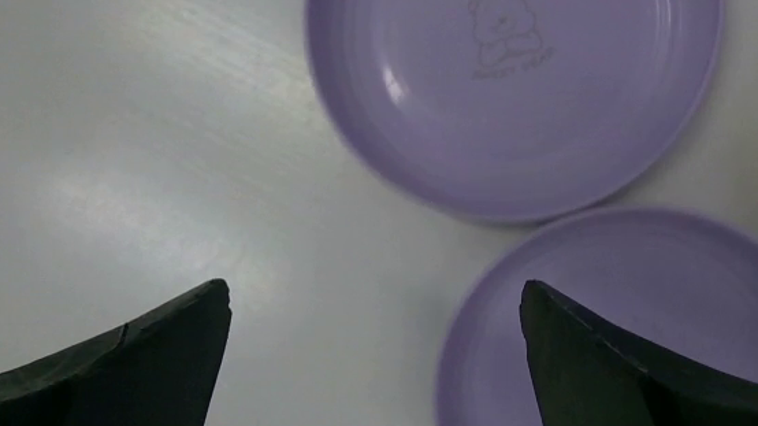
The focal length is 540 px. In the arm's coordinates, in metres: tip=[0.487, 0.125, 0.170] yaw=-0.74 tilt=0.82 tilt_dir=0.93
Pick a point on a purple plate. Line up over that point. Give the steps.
Purple plate: at (512, 52)
Where the gripper would land: (414, 243)
Offset right in the image ≈ 0.052 m
Offset up in the image ≈ 0.100 m
Image right, in the arm's axes = (cos(yaw), sin(yaw)) = (cos(-0.74), sin(-0.74)) = (0.738, -0.674)
Image up, in the arm's axes = (-sin(yaw), cos(yaw)) = (0.674, 0.738)
Move = offset right × image right + offset up × image up = 0.052 × (0.738, -0.674) + 0.100 × (0.674, 0.738) = (0.106, 0.039) m
Target = tip + move = (0.487, 0.125) + (0.106, 0.039) = (0.593, 0.164) m
Length of the move = √(0.106² + 0.039²) = 0.113 m
Lined up before the move (within 0.02 m)? 0.113 ≥ 0.02, so no
